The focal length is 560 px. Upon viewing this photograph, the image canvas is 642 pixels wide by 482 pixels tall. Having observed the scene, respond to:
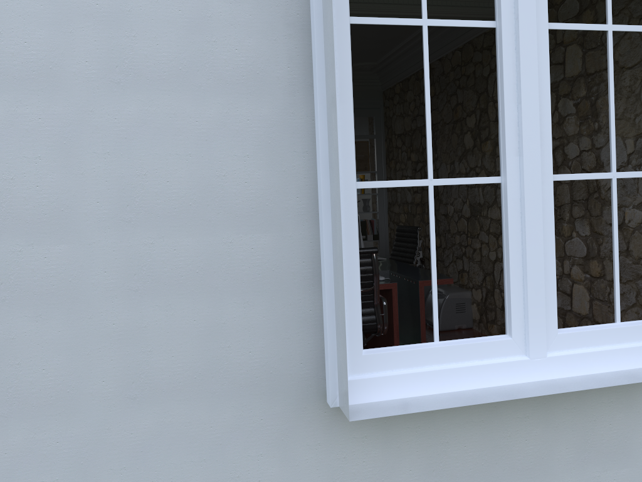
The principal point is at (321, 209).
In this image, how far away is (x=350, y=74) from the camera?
1821 mm

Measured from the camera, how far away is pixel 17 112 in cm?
172

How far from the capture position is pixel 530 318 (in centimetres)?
196

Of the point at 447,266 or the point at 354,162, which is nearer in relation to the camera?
the point at 354,162

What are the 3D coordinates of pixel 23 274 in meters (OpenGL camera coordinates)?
(-0.93, -0.20, -1.73)

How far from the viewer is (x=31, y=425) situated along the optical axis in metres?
1.74

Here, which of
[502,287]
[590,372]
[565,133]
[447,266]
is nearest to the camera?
[590,372]

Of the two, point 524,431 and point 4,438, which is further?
point 524,431

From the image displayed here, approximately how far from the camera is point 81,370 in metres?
1.77

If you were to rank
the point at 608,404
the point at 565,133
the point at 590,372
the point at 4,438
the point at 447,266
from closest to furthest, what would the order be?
1. the point at 4,438
2. the point at 590,372
3. the point at 608,404
4. the point at 565,133
5. the point at 447,266

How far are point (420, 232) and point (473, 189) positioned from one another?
142 cm

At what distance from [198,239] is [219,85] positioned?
516 mm

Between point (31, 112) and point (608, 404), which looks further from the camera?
point (608, 404)

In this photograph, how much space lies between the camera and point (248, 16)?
1.86 meters

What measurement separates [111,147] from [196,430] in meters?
0.97

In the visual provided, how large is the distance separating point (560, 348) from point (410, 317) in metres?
2.19

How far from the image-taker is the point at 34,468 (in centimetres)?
174

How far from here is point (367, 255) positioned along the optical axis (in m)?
3.63

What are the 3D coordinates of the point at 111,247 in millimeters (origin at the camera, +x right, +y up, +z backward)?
(-673, -121, -1781)

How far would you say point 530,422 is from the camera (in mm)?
2122

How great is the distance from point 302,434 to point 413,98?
17.5ft

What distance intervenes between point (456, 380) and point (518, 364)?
24 centimetres

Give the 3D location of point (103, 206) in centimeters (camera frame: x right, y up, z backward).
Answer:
(-69, 1, -177)
